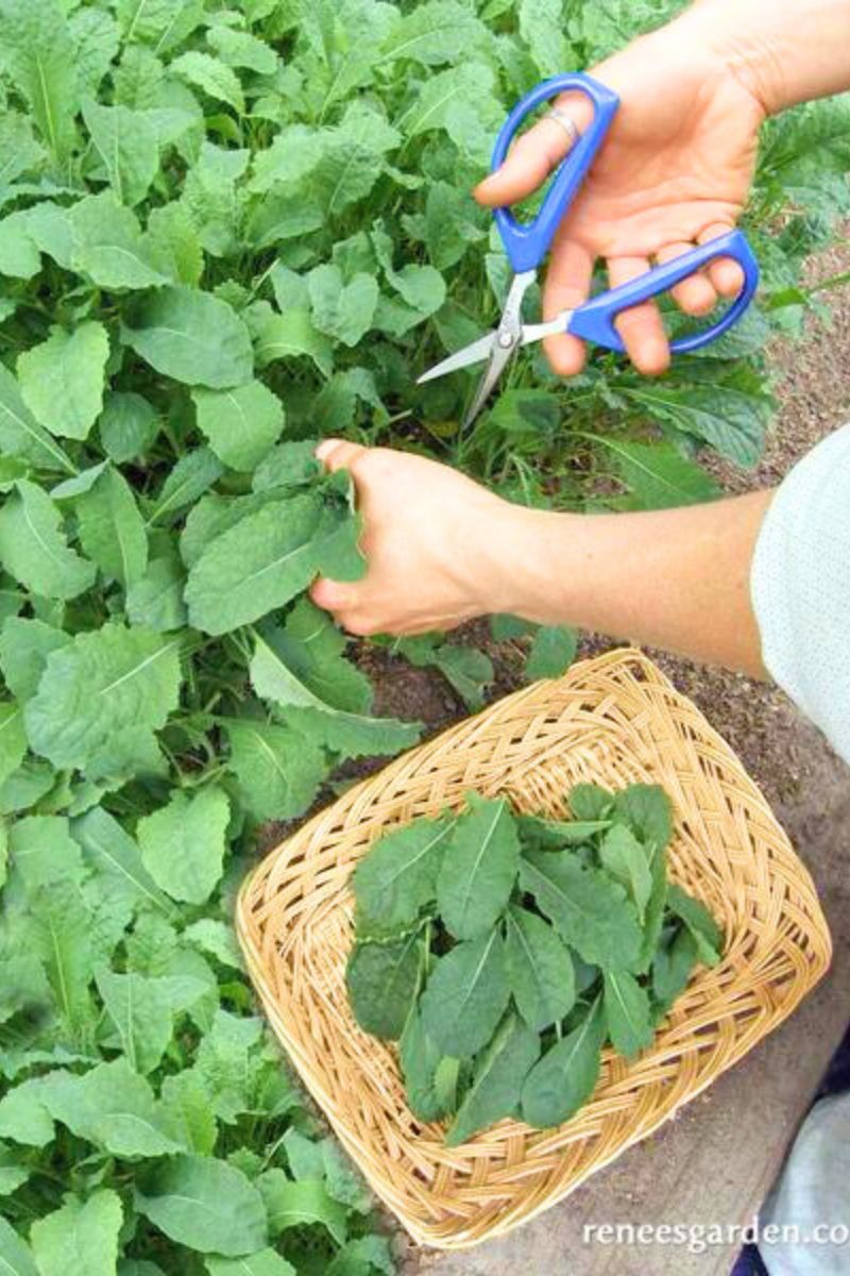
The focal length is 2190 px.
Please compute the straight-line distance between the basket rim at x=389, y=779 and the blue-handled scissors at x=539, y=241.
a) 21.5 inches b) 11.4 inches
b) 11.4 inches
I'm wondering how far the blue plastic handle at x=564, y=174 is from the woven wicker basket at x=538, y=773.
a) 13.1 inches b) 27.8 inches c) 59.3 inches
a) 13.1 inches
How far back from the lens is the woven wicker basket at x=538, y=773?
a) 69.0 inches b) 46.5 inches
b) 46.5 inches
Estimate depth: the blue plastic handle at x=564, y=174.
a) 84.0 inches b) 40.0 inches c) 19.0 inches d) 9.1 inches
b) 40.0 inches
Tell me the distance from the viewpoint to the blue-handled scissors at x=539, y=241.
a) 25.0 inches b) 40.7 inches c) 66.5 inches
b) 40.7 inches
